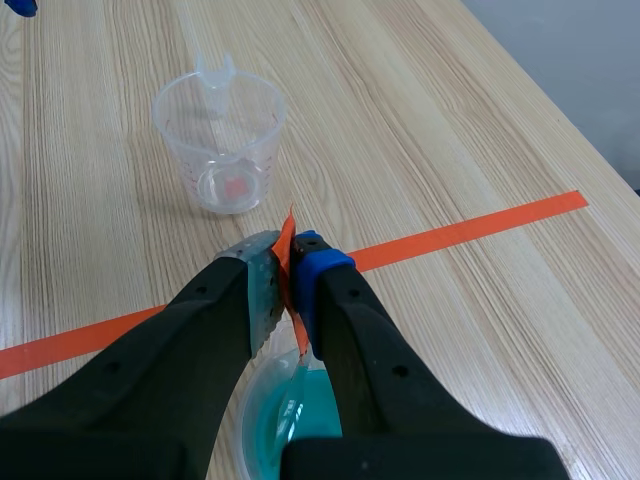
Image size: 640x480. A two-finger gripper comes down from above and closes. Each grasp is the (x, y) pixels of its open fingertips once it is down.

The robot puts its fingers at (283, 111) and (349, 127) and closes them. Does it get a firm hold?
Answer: No

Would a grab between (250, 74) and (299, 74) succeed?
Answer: No

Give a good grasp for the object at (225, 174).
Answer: [[142, 113], [208, 123]]

